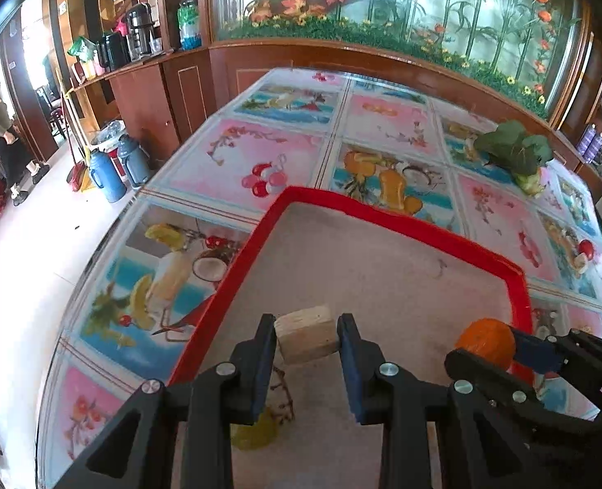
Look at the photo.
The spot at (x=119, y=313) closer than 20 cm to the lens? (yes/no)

Yes

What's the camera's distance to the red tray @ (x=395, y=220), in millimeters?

About 162 mm

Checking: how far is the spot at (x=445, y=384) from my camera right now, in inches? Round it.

About 5 in

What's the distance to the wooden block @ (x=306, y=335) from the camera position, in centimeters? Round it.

About 10 cm

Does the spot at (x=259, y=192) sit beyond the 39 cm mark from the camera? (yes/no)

No

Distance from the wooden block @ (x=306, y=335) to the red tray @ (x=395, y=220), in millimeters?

About 104 mm

